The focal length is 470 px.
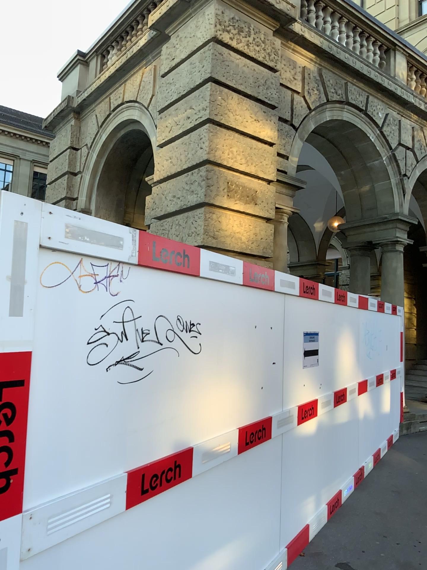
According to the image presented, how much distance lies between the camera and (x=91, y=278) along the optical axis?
179cm

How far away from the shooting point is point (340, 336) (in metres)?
4.58

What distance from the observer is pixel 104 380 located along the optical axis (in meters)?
1.84

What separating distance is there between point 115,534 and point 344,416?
3434 millimetres

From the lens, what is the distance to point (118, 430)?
1.91 meters

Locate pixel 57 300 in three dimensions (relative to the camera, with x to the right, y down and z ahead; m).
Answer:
(-0.54, 0.08, 1.65)

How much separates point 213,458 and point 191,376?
524mm

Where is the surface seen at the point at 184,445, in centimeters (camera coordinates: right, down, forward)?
(-14, 82, 234)

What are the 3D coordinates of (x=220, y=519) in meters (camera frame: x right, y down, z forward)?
(0.04, 1.34, 2.64)

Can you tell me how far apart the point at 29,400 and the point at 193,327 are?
1.03 metres

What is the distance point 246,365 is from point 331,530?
2.09m

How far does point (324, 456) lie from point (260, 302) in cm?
205

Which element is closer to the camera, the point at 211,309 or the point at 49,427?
the point at 49,427

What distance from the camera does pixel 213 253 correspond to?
2609 millimetres

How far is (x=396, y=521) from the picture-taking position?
14.0 ft

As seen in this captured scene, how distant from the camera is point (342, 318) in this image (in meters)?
4.61

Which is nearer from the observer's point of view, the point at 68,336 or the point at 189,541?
the point at 68,336

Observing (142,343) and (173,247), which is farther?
(173,247)

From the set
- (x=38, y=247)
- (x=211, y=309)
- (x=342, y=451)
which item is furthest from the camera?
(x=342, y=451)

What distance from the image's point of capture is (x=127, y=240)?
1.93m

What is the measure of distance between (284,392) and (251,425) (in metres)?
0.58

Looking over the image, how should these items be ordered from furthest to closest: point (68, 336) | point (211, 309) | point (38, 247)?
point (211, 309) → point (68, 336) → point (38, 247)

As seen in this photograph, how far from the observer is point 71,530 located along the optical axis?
1665mm
